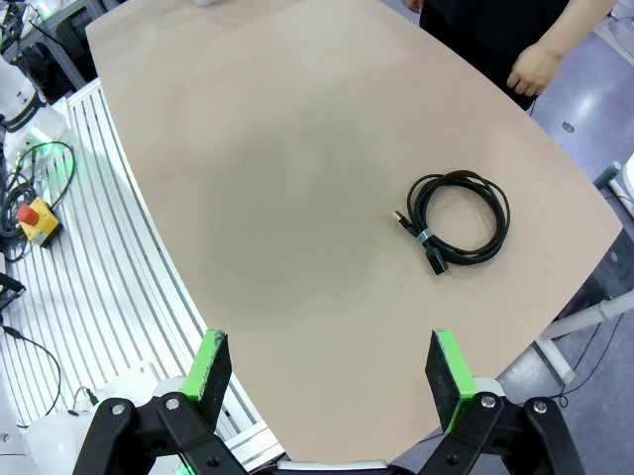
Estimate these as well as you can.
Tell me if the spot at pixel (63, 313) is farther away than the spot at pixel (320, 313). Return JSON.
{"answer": true}
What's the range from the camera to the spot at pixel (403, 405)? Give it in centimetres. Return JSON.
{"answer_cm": 36.8}
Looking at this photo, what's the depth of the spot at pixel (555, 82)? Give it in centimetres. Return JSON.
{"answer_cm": 174.6}
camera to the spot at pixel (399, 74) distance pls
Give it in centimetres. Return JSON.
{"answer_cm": 54.7}
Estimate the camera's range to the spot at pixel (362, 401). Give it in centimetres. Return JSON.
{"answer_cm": 37.2}
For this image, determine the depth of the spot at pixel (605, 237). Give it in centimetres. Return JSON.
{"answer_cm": 42.5}
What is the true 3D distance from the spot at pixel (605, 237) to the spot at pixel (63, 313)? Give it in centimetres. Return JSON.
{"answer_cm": 98.5}
